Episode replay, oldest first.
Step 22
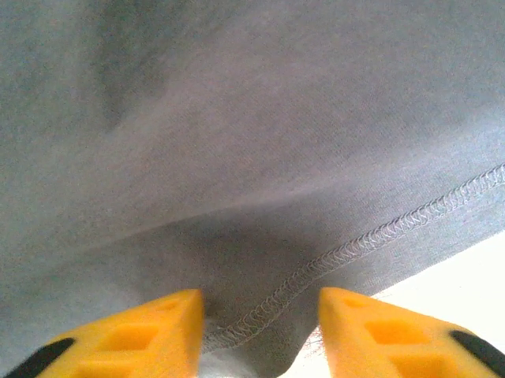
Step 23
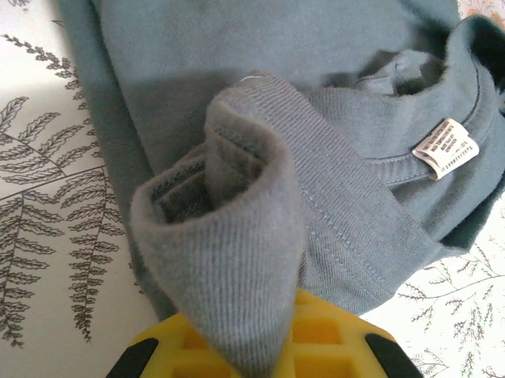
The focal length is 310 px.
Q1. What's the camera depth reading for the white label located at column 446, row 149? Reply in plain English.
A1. 0.115 m or so.

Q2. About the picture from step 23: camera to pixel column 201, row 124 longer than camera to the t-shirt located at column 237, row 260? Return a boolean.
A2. true

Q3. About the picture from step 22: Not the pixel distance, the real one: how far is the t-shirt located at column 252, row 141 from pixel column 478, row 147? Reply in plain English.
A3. Straight line: 0.071 m.

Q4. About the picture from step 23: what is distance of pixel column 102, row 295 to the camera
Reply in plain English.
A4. Roughly 0.100 m.

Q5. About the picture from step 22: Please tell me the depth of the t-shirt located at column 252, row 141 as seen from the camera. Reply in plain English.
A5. Estimated at 0.096 m.

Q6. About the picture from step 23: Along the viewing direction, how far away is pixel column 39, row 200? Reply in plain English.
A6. 0.096 m or so.

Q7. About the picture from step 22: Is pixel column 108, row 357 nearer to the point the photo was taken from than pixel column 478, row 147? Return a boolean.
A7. true

